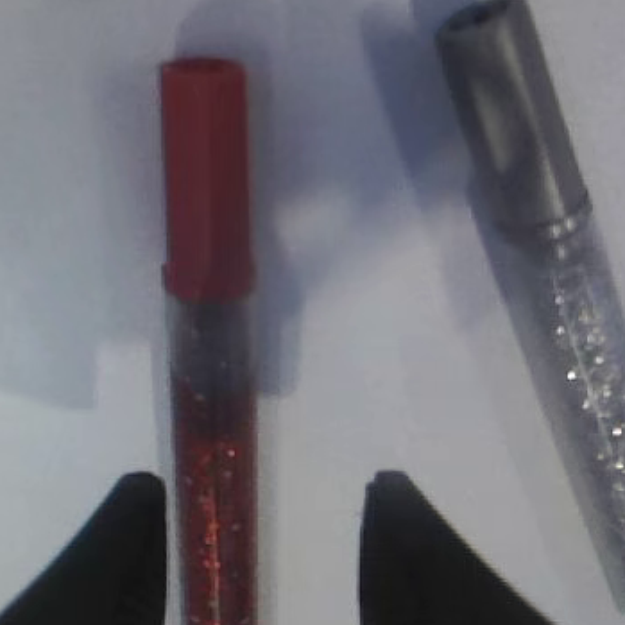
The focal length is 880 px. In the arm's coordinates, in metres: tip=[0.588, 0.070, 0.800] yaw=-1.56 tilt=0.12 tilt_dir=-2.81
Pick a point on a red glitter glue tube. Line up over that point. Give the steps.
Red glitter glue tube: pixel (210, 407)
Spot straight below the gripper: (258, 433)
Gap right in the image ≈ -0.008 m
Gap up in the image ≈ 0.006 m
Image right, in the arm's axes = (cos(yaw), sin(yaw)) = (cos(-1.56), sin(-1.56)) = (0.011, -1.000)
Image up, in the arm's axes = (-sin(yaw), cos(yaw)) = (1.000, 0.011)
Move = gap right × image right + gap up × image up = -0.008 × (0.011, -1.000) + 0.006 × (1.000, 0.011) = (0.006, 0.008) m
New position = tip + move = (0.588, 0.070) + (0.006, 0.008) = (0.594, 0.078) m
Length of the move = √(0.006² + 0.008²) = 0.010 m
Lined up to begin with (within 0.02 m)? 0.010 < 0.02, so yes
